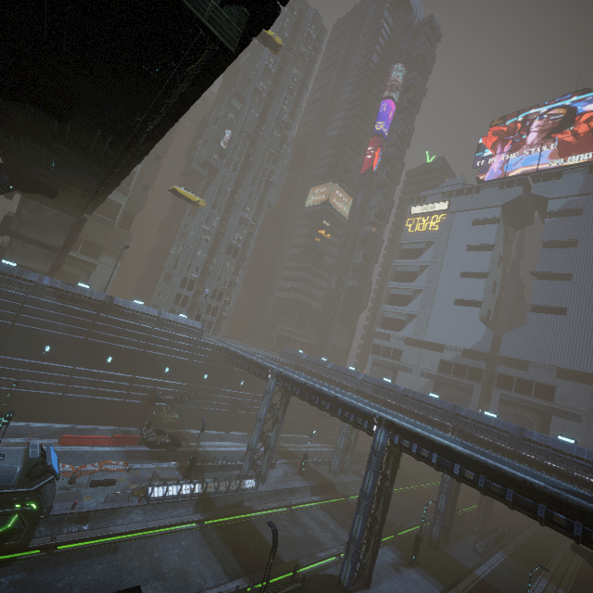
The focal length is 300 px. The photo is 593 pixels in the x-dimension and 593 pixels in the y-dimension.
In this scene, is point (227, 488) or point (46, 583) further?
point (227, 488)

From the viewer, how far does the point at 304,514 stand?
30484 mm

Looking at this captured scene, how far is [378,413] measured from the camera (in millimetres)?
21781

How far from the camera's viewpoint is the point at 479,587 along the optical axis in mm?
25656

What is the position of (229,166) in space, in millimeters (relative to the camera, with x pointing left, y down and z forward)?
(12673, -24560, 55938)

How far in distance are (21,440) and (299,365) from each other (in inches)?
1355

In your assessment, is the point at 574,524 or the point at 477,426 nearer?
the point at 574,524

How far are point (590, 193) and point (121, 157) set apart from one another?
70.2 metres

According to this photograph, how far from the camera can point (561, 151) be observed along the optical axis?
5597 cm

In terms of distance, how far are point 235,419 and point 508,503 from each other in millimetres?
36237

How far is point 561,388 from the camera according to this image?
45312 mm

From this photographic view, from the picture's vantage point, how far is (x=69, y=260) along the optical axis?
45.8 m

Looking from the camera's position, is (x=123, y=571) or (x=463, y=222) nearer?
(x=123, y=571)

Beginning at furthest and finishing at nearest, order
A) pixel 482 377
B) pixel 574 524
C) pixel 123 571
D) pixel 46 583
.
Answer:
1. pixel 482 377
2. pixel 123 571
3. pixel 46 583
4. pixel 574 524

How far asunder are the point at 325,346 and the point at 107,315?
50620 mm

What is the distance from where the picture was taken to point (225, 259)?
56.8 meters

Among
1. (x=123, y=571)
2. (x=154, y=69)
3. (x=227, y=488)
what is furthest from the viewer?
(x=227, y=488)

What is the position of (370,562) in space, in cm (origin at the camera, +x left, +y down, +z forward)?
(-543, 1965, 2188)

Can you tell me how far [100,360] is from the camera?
108 feet

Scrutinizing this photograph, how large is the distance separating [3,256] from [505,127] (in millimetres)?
91785

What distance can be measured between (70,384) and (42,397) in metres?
2.45

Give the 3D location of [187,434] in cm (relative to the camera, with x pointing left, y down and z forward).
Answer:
(1416, 1790, 3856)

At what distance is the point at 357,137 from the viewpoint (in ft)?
262
